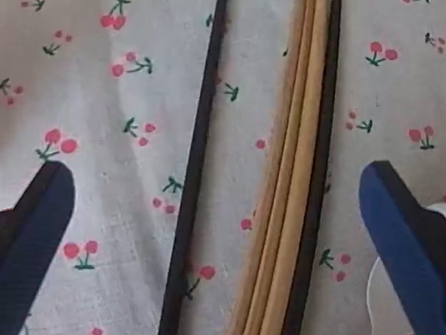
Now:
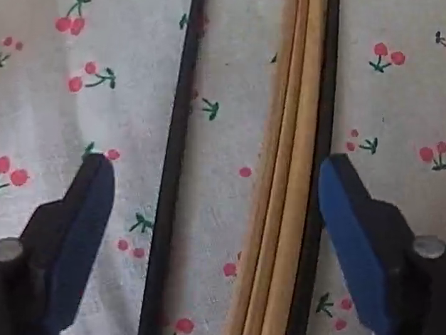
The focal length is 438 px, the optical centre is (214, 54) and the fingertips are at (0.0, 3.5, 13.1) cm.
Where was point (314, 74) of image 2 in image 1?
[319, 66]
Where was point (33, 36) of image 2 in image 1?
[80, 30]
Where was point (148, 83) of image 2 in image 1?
[179, 71]
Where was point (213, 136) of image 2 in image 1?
[233, 114]
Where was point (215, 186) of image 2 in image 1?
[235, 154]
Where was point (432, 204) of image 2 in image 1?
[420, 178]
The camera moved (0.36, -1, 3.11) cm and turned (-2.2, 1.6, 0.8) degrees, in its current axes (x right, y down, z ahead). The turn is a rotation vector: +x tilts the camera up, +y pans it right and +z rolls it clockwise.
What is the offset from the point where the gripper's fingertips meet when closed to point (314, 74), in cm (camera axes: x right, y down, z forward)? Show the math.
Match in image 1: (319, 66)
Lens distortion: small
Without the rotation = (319, 66) rotated by (2.2, -1.6, -0.8) degrees = (306, 48)
Disparity in y = 48 - 74 = -26 px
Pixels from centre = 48 - 54 = -6 px
Depth = (focal length * move down - pixels from centre * move ahead) / disparity = (438 * (-1) - (-6) * 3.11) / (-26) = (-438 - (-18.66)) / (-26) = -419.34 / (-26) = 16.1 cm
Right of the camera = (x - centre x) * depth / focal length = (314 - 214) * 16.1 / 438 = 3.7 cm
Down from the camera = (y - centre y) * depth / focal length = (74 - 54) * 16.1 / 438 = 0.7 cm
From the fingertips = (right, down, depth) - fingertips = (3.7, 0.7, 16.1) - (0.0, 3.5, 13.1) = (3.7, -2.8, 3.0) cm
Would the fingertips close on that exact spot? no
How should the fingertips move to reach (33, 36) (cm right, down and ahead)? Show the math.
Match in image 1: (80, 30)
Lens distortion: too large to triangulate
Depth by eye ≈ 15.8 cm
Right of the camera ≈ -6.9 cm
Down from the camera ≈ -0.7 cm
From the fingertips = (right, down, depth) - fingertips = (-6.9, -0.7, 15.8) - (0.0, 3.5, 13.1) = (-6.9, -4.2, 2.7) cm
Would the fingertips close on that exact spot? no
